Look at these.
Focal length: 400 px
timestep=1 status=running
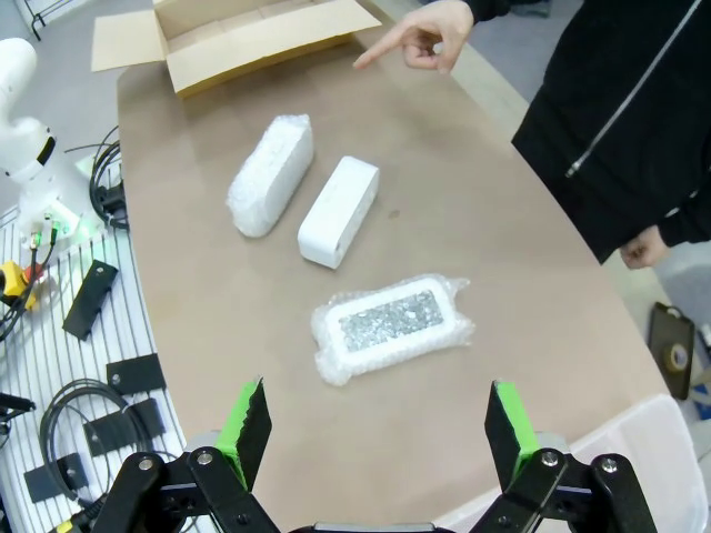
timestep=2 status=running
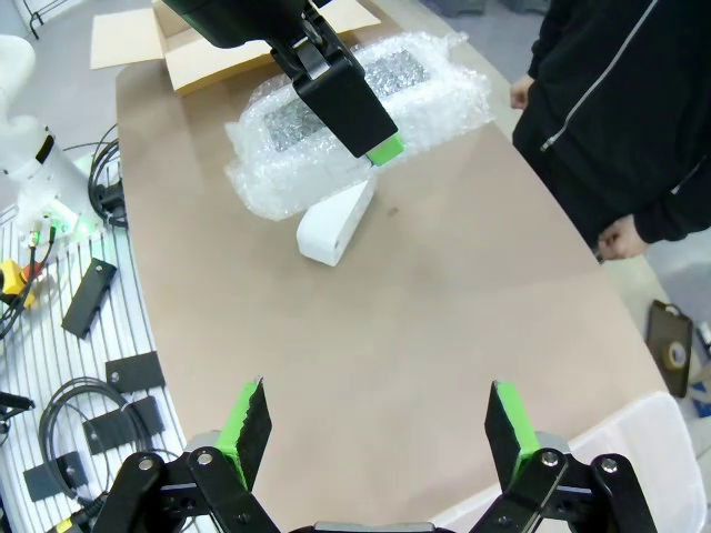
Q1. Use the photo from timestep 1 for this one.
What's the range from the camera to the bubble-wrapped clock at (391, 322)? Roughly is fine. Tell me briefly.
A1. I'd estimate 425 mm.

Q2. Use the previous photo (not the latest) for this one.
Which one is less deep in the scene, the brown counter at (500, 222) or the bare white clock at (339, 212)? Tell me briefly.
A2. The bare white clock.

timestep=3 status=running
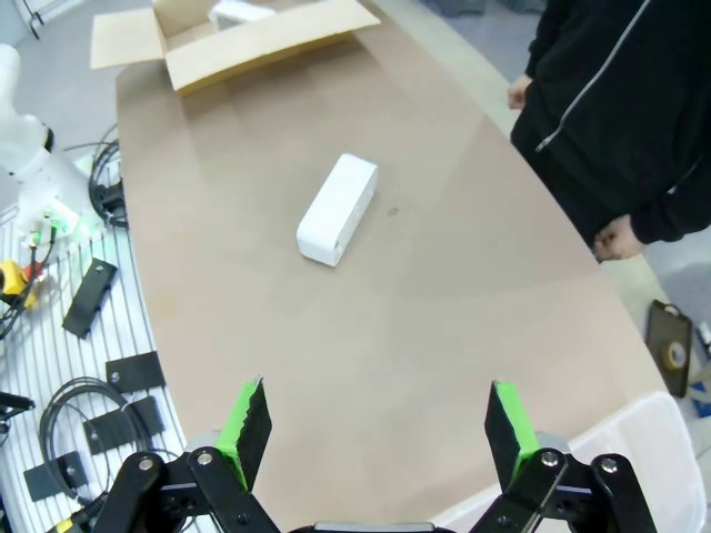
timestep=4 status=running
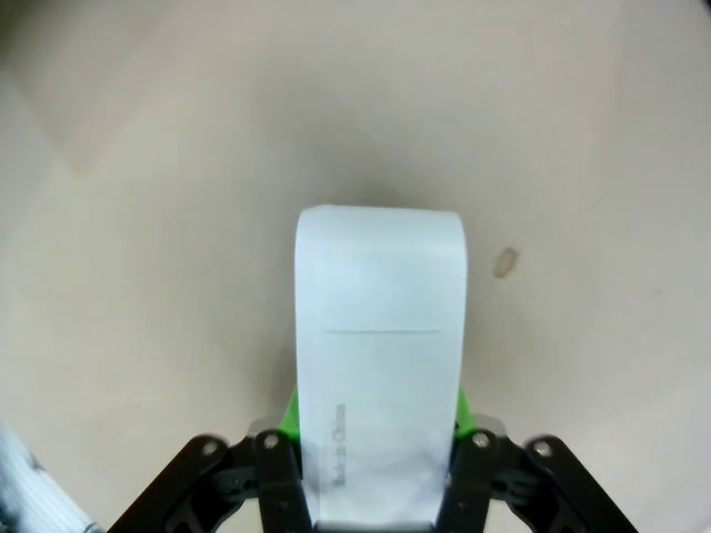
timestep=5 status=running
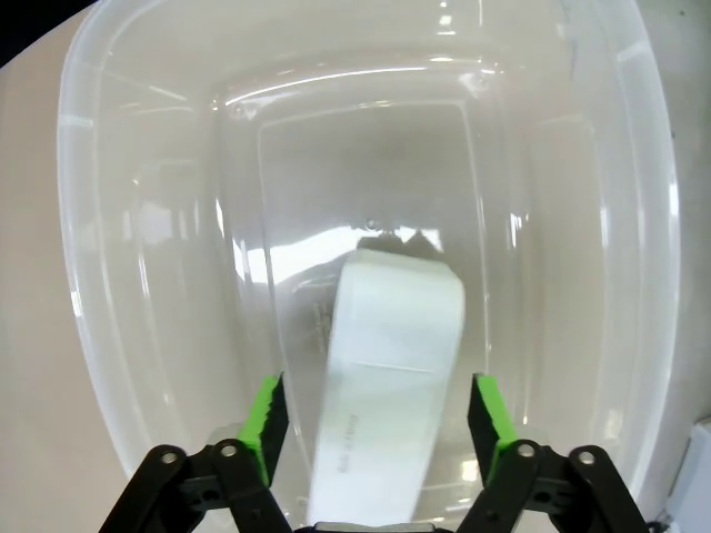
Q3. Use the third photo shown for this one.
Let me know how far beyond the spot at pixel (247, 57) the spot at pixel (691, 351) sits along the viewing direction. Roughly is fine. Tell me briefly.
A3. Approximately 824 mm.

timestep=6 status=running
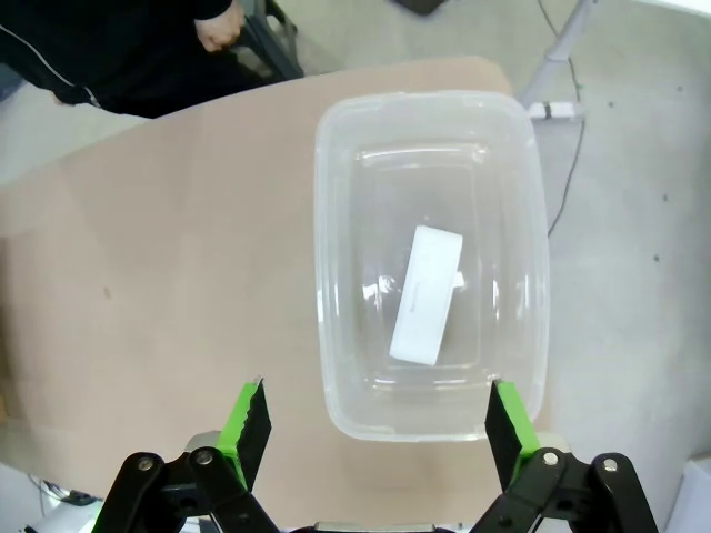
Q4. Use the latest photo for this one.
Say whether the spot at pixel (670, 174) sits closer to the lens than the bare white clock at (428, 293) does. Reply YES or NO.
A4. NO.

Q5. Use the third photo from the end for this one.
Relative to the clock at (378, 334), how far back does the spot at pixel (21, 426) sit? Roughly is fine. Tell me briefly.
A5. Just about 124 mm.

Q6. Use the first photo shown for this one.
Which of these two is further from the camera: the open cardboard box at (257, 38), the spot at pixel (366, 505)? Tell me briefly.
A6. Farther: the open cardboard box at (257, 38)

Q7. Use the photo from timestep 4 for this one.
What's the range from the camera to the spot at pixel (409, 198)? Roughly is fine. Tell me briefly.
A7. About 184 mm.

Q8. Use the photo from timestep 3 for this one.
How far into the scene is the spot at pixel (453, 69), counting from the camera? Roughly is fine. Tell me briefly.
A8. Maybe 1922 mm.

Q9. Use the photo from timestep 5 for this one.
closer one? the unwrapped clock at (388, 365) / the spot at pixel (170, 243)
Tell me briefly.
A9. The unwrapped clock at (388, 365).

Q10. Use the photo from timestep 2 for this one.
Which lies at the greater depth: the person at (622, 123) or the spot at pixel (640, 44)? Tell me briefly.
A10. The person at (622, 123) is further.

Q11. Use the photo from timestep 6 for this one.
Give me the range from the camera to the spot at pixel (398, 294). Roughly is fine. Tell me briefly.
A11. Looks like 460 mm.

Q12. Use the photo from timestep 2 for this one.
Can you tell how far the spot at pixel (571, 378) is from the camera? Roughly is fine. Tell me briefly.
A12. The depth is 449 mm.

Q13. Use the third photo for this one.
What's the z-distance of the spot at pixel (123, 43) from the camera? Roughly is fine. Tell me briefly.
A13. The camera is 553 mm from the spot at pixel (123, 43).

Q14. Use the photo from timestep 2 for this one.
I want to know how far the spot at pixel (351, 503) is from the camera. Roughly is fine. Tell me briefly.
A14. Looks like 395 mm.

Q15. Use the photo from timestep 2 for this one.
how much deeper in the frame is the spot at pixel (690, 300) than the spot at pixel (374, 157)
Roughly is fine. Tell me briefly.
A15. Around 1210 mm, I think.

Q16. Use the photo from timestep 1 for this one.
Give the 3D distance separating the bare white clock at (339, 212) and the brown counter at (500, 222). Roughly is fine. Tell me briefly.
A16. Estimated: 234 mm.

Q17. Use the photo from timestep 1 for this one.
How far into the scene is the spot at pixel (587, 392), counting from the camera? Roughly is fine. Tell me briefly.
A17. The camera is 440 mm from the spot at pixel (587, 392).

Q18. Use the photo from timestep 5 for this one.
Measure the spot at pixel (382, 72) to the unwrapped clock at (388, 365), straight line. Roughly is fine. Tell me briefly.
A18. roughly 149 mm

